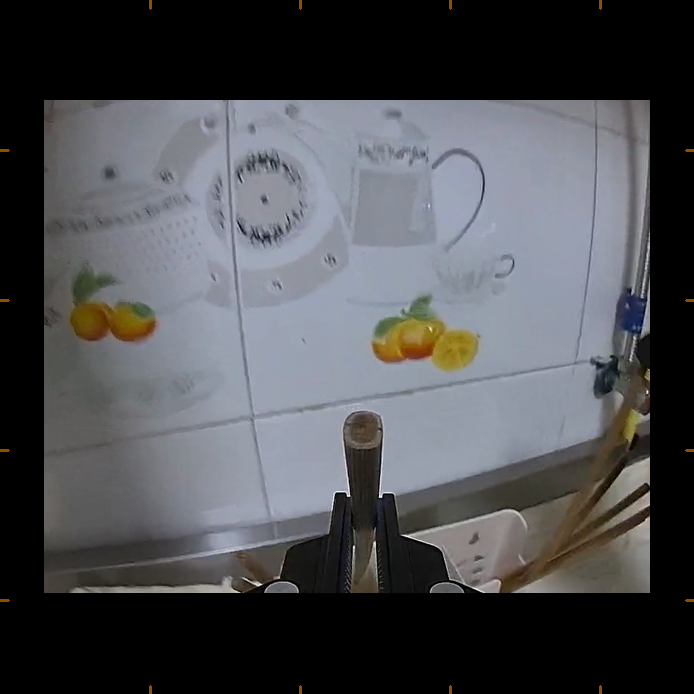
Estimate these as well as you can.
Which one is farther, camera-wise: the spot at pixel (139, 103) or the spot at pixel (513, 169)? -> The spot at pixel (513, 169).
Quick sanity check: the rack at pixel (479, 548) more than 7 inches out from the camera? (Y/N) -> Y.
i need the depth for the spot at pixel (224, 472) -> 13.5 inches.
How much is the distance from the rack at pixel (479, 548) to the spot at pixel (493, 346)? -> 7.1 inches.
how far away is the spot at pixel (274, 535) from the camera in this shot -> 13.9 inches.
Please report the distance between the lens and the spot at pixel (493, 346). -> 14.9 inches.
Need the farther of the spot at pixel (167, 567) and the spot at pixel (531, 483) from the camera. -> The spot at pixel (531, 483).
